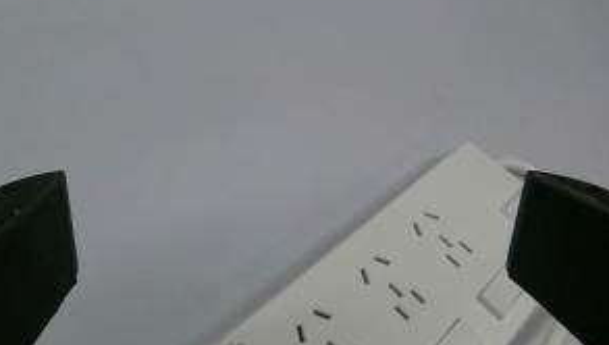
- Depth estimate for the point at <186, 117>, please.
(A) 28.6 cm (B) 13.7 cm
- A
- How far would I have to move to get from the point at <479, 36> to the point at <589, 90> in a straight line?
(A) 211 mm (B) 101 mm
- B
